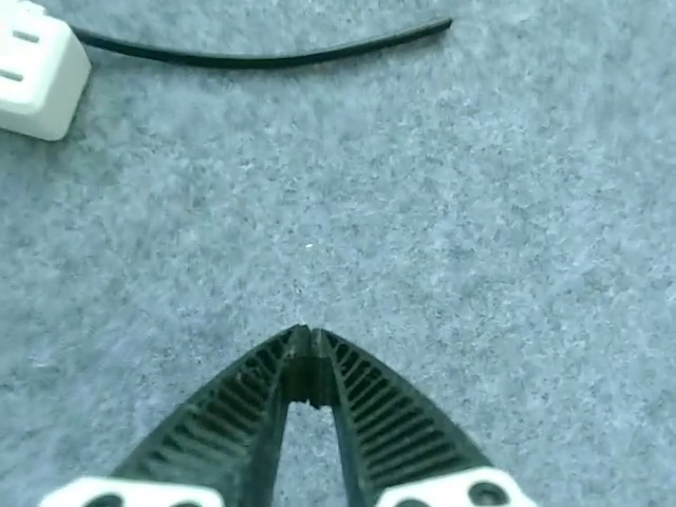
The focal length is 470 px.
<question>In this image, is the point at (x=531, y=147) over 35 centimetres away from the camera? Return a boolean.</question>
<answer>False</answer>
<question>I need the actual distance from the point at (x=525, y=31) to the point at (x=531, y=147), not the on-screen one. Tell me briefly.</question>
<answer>I'd say 4.3 centimetres.</answer>
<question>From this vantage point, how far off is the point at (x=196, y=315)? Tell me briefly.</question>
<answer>Its depth is about 14.7 centimetres.</answer>
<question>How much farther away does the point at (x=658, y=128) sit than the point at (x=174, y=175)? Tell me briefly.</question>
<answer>Roughly 2.8 centimetres farther from the camera.</answer>
